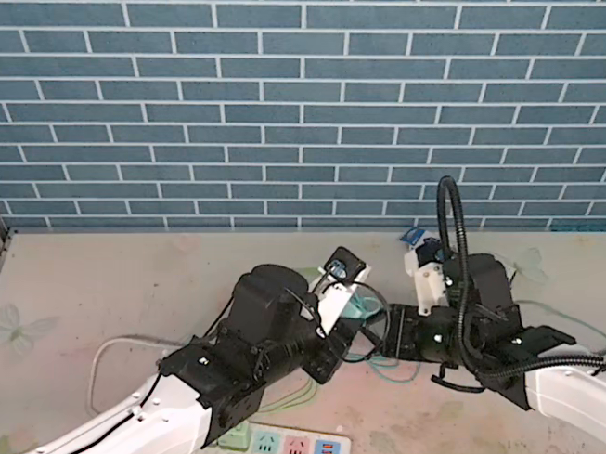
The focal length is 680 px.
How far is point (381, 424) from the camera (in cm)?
99.2
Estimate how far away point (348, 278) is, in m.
0.706
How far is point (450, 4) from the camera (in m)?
0.954
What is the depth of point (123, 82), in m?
1.048
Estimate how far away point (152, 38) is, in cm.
99.1
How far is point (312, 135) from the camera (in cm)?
112.2
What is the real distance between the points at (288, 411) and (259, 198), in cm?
41.5
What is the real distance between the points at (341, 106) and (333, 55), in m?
0.089
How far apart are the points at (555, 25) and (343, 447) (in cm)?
66.9
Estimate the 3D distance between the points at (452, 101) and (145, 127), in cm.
49.2
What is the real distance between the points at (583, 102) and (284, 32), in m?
0.484
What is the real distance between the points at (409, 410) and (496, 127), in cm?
48.1
